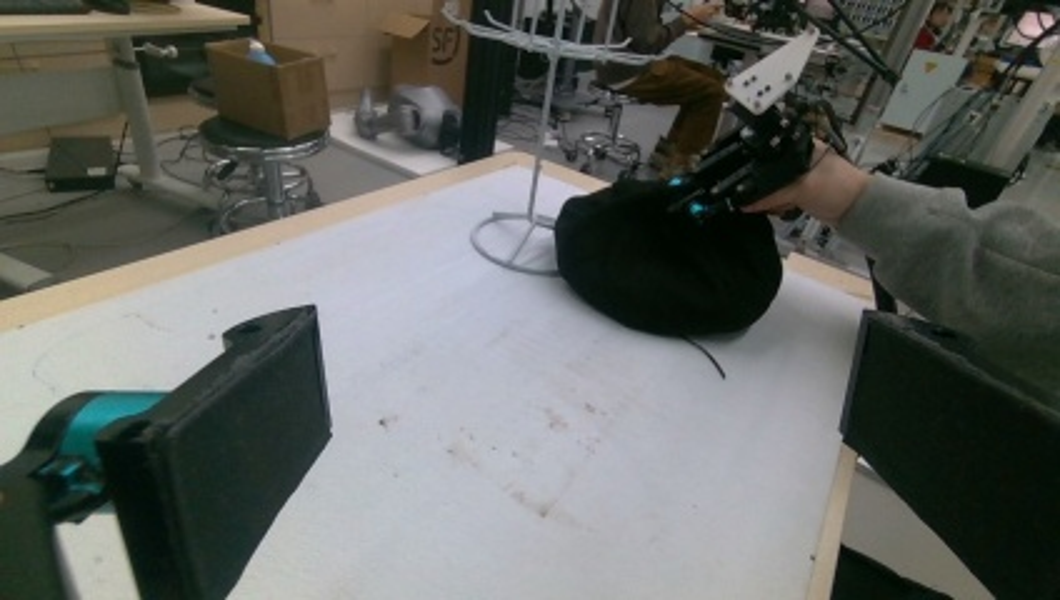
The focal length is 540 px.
* **estimated depth of the black cloth at (678, 276):** 48.8 centimeters
* **physical length of the black cloth at (678, 276):** 21.8 centimeters
